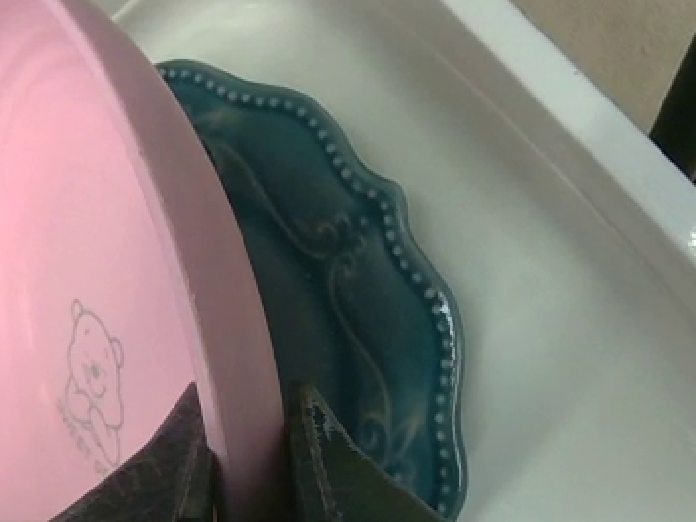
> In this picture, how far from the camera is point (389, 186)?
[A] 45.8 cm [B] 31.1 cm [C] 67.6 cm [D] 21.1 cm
D
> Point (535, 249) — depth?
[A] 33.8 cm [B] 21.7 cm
B
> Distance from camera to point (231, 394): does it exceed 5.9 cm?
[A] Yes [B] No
A
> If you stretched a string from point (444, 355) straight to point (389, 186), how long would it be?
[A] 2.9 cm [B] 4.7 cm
B
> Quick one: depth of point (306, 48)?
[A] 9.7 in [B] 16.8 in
A
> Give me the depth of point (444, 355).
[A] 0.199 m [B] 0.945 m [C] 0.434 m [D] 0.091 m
A
